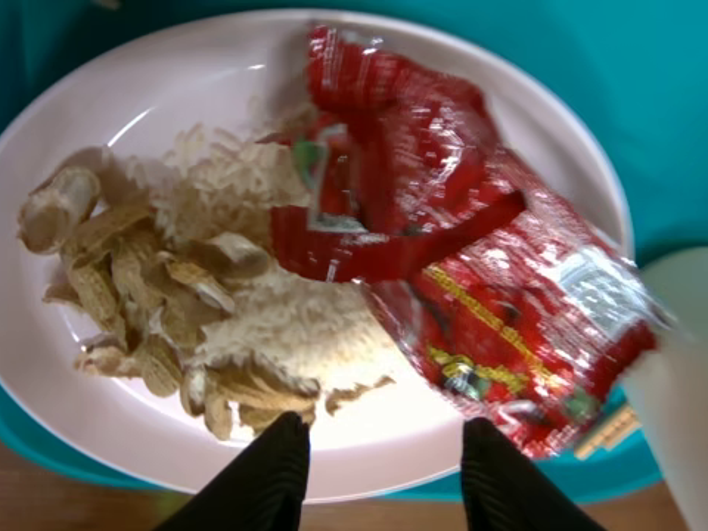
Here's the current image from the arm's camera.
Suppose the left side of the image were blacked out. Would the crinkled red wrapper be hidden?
No
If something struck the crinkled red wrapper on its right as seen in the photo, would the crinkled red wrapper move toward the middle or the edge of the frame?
The middle
